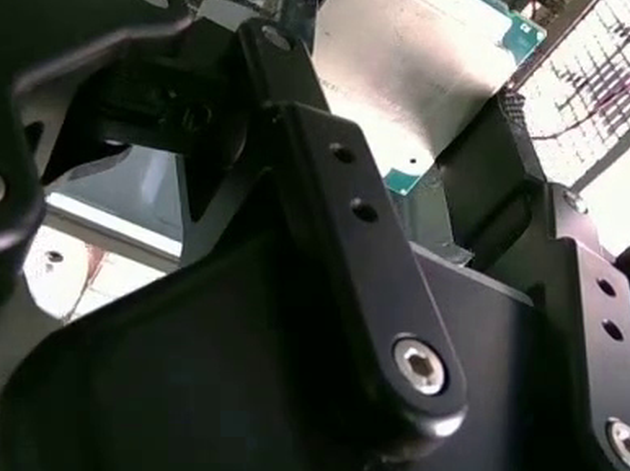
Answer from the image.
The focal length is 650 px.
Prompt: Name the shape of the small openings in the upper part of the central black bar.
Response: Round holes

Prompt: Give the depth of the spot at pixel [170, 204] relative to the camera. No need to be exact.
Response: ~11 in

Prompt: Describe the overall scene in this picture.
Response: Black mechanical parts with holes and bolts fill most of the view, seen from very close up. Behind them is a flat, shiny, silvery panel with green corners. A bright mesh or grid shows at the upper right.

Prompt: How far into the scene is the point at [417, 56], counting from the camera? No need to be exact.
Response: ~6 in

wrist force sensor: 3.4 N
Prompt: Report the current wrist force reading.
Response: The wrist force sensor reads 3.4 N.

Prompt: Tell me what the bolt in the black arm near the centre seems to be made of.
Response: It seems to be made of metal.

